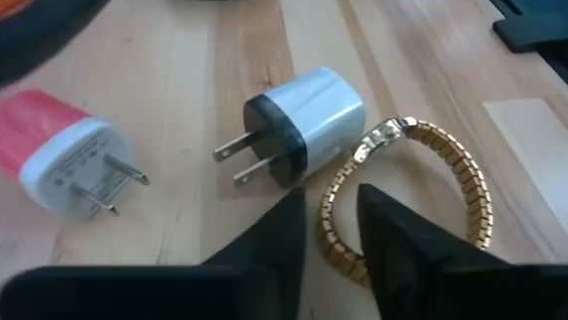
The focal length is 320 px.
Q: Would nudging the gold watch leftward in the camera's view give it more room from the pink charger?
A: no
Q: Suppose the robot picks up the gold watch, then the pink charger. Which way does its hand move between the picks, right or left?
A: left
